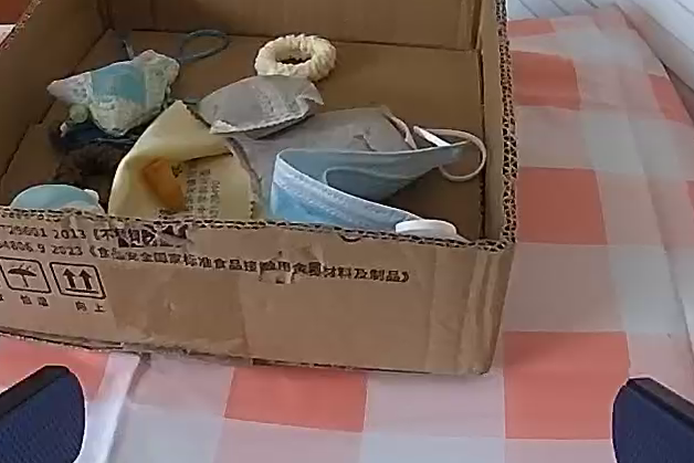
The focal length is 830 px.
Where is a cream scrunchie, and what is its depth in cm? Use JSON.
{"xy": [302, 51], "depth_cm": 48.6}
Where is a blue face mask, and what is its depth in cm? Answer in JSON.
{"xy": [321, 186], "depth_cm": 32.1}
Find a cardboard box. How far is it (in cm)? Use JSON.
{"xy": [412, 27], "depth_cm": 50.3}
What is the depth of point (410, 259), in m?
0.285
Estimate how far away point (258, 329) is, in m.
0.319
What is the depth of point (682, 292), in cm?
36.9
